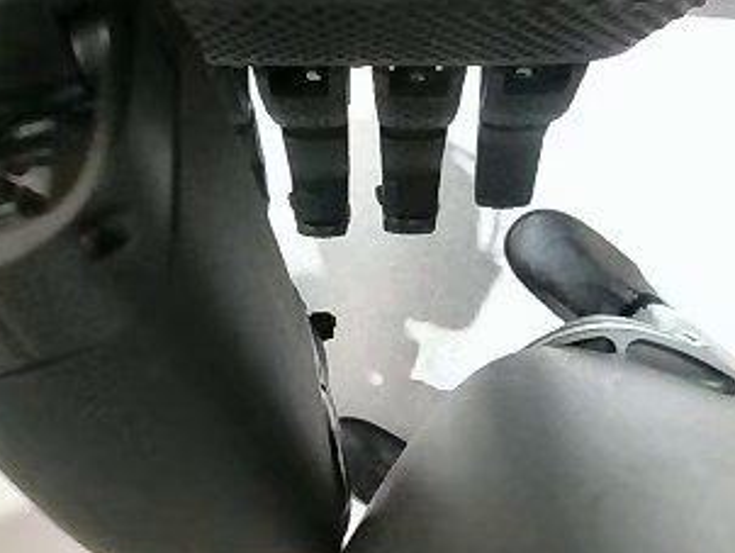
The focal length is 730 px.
From the camera's viewpoint, the closer of the spot at (585, 181) and the spot at (332, 218) is the spot at (332, 218).
The distance from the camera to the spot at (205, 486) is 7 centimeters.
The z-distance from the camera to the spot at (575, 383) is 13 centimeters.
Taking depth into account, the spot at (680, 505) and the spot at (585, 181) are 63 centimeters apart.
In camera coordinates, the spot at (680, 505) has a depth of 9 centimeters.
Along the camera's viewing axis, the spot at (728, 157) is 65 centimeters out.
